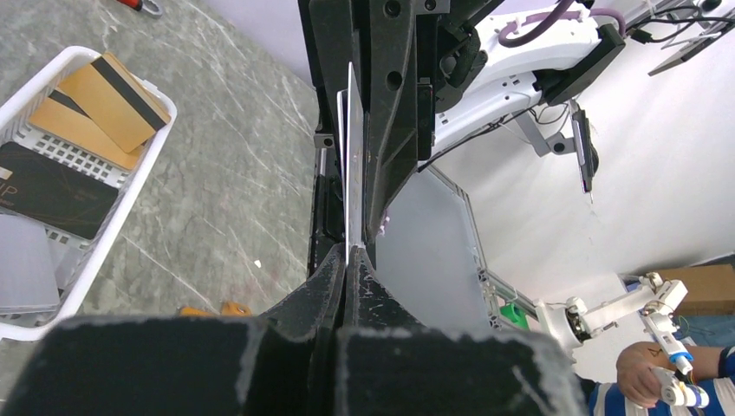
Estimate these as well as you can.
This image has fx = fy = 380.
Out of pixel (699, 283) and the black card at (52, 191), closest to the camera is the black card at (52, 191).
Pixel (547, 99) sits 48.3 centimeters from the camera.
From the lens, pixel (560, 56) is about 40.6 centimeters away.
The black card at (52, 191) and pixel (699, 283) are 255.4 centimeters apart.
The distance of pixel (560, 56) from pixel (510, 277) is about 175.6 centimeters.
Pixel (510, 277) appears at a camera distance of 198.6 centimeters.
The direct distance between pixel (444, 120) and pixel (547, 99) works out to 13.4 centimeters.
